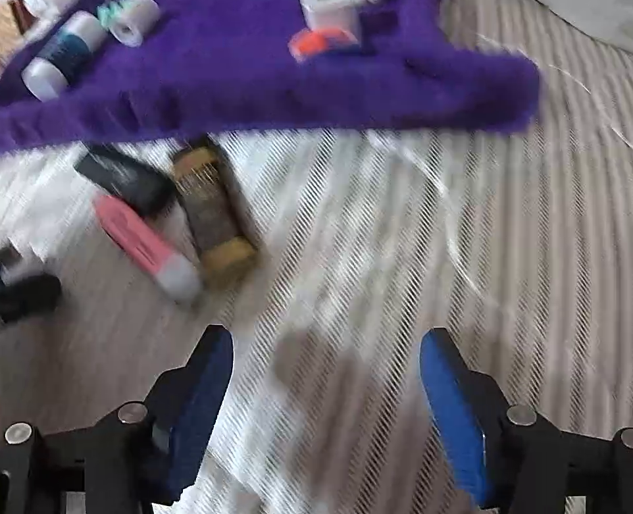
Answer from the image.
Where along the depth axis is pixel 484,291, counting from the camera? Answer in mm.
=> 132 mm.
Need depth of pixel 121,114 from the camera. Answer in mm.
=> 187 mm.
distance from camera to pixel 210,226? Answer in mm.
=> 158 mm.
